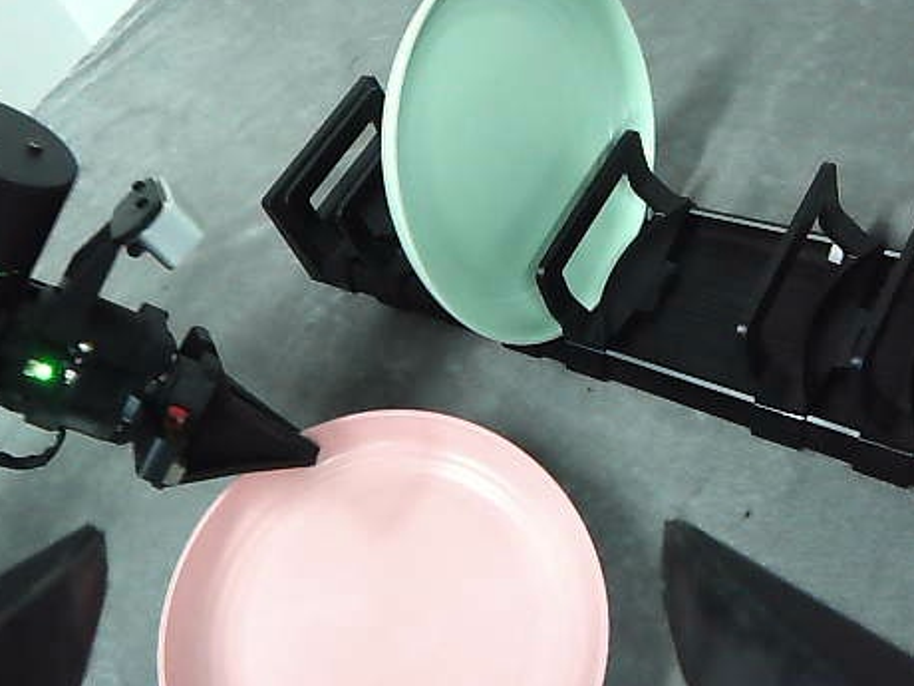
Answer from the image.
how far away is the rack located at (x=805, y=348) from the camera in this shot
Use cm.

42.1

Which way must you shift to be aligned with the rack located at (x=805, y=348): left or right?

right

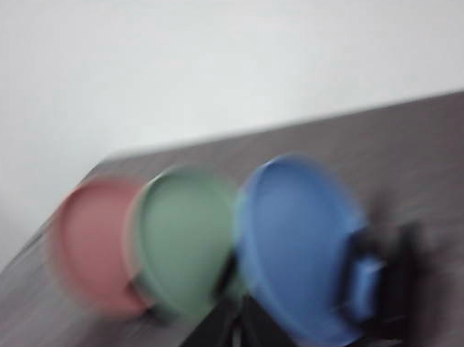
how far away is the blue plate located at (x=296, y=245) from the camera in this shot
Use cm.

44.1

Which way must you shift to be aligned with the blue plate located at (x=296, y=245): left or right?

right

